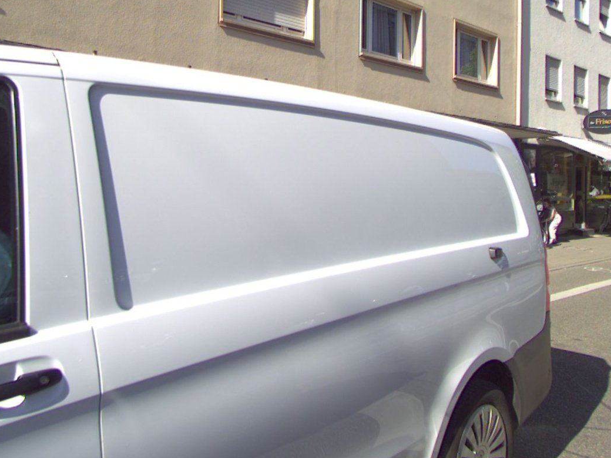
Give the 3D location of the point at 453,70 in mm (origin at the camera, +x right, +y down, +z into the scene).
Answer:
(3573, -3801, 14646)

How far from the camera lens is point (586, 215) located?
21574 millimetres

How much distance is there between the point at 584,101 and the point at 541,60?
3675mm

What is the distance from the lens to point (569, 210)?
19784mm

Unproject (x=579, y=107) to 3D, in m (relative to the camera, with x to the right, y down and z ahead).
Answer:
(9.01, -3.94, 20.38)

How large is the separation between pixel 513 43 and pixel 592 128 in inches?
245

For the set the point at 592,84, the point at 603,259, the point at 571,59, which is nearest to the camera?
the point at 603,259

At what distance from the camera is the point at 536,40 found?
17.8m

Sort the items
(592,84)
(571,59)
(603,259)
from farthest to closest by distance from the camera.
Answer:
(592,84)
(571,59)
(603,259)

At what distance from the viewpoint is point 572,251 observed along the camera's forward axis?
15.5 meters

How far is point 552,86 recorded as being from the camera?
778 inches

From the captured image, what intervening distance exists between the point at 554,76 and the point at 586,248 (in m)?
5.71

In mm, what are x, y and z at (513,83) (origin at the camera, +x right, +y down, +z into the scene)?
(5769, -3968, 16927)

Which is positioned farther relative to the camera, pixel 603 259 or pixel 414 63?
pixel 603 259

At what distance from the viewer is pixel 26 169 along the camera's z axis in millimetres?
1476

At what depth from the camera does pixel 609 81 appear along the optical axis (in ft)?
73.7

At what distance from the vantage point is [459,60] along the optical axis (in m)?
15.3

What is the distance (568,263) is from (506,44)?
6563 mm

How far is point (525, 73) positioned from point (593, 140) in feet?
12.3

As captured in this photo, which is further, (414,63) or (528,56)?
(528,56)

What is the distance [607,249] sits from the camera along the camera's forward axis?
16.2 m

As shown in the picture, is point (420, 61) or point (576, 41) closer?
point (420, 61)

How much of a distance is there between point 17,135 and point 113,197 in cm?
32
